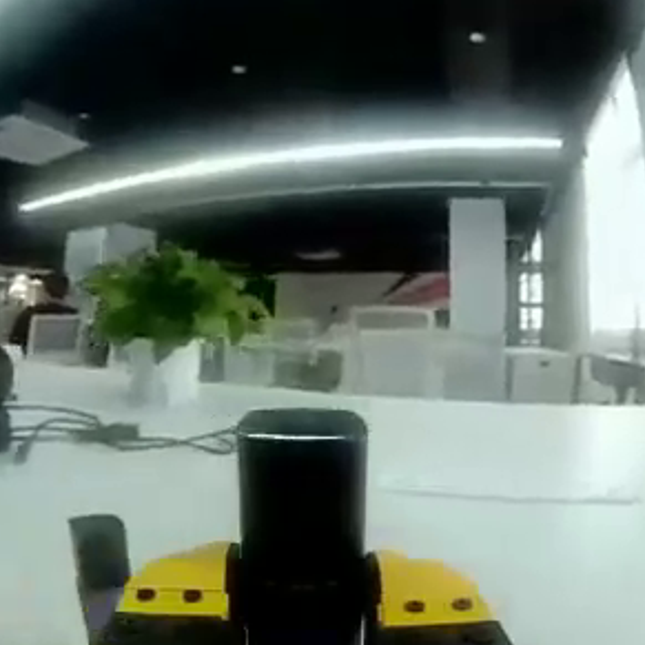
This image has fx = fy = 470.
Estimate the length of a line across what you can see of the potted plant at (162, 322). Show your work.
True span: about 25.8 cm
Endpoints: (119, 345), (241, 282)
Apparent span = sqrt((241 - 119)^2 + (345 - 282)^2) = 137 px
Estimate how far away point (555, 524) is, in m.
0.335
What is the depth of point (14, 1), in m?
1.638
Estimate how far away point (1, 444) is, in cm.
45.0
